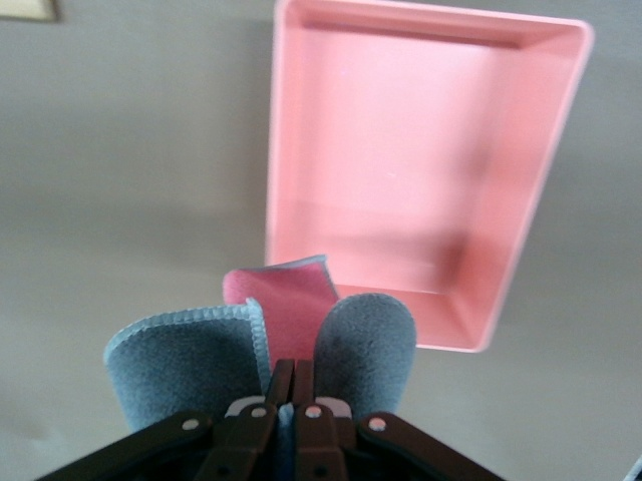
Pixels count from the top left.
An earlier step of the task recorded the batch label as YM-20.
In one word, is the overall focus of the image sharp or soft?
Soft
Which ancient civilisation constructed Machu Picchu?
Machu Picchu was constructed by the Inca civilisation.
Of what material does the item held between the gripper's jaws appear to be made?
Soft, fuzzy fabric
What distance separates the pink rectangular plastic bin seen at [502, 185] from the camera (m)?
~0.409 m.
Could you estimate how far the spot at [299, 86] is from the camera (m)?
~0.409 m.
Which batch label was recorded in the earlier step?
YM-20
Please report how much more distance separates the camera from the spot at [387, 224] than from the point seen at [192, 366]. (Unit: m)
~0.321 m.
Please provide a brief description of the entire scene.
A dark gripper at the bottom of the image holds soft material with blue-grey and pink areas. Beyond it, an empty pink rectangular bin rests on a plain grey surface. Part of a cream-coloured object is visible in the top left corner.
